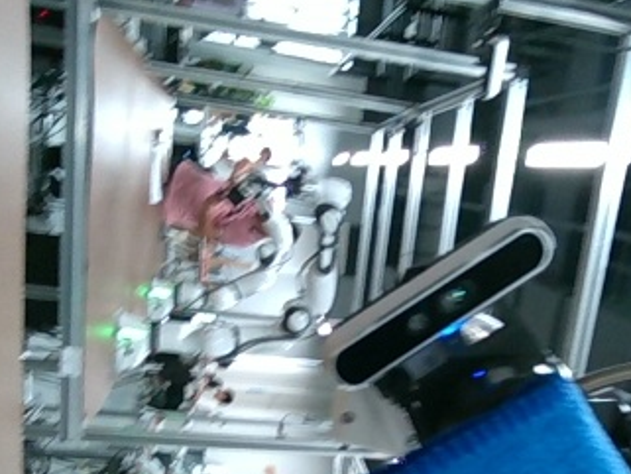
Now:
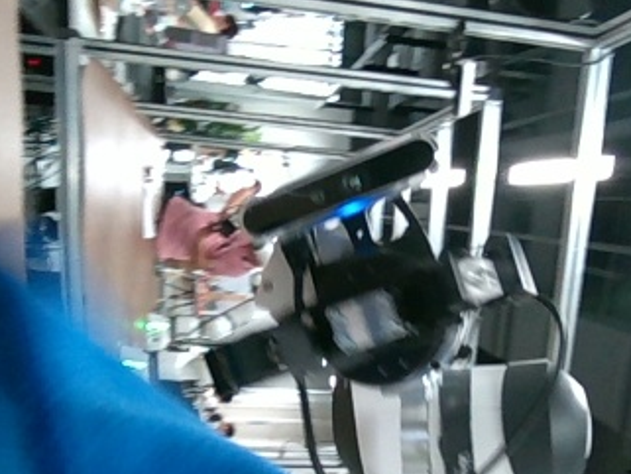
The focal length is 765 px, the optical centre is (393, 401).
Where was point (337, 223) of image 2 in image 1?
moved
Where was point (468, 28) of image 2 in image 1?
[504, 5]
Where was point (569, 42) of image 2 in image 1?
[608, 24]
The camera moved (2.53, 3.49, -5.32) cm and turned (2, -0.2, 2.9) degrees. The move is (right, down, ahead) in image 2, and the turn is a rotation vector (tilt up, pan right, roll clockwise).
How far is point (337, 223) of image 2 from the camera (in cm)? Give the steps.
Same point in image 1: it moved, so can't triangulate
Depth ≈ 37.4 cm
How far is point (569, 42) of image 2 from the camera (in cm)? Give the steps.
Same point in image 1: (608, 24)
Lens distortion: small
Without the rotation = (608, 24) rotated by (-2, 0.2, -2.9) degrees = (589, 46)
Disparity in x = 589 - 569 = 20 px
Pixels from centre = 589 - 393 = 196 px
Depth = (focal length × move right - pixels from centre × move ahead) / disparity = (765 × 2.53 - 196 × (-5.32)) / 20 = (1935.45 - (-1042.72)) / 20 = 2978.17 / 20 = 148.9 cm
